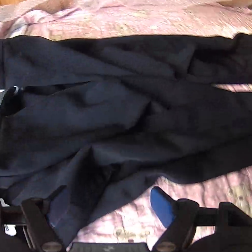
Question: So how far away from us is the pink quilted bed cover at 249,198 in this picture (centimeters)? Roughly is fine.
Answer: About 22 centimeters from the camera.

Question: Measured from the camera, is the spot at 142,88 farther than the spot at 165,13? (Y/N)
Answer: N

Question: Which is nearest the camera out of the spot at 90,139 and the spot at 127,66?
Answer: The spot at 90,139 sits closer.

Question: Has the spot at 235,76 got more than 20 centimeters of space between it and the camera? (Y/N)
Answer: Y

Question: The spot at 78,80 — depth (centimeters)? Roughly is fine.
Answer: About 29 centimeters.

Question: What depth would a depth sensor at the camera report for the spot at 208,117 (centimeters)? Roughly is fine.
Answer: It's about 27 centimeters away.

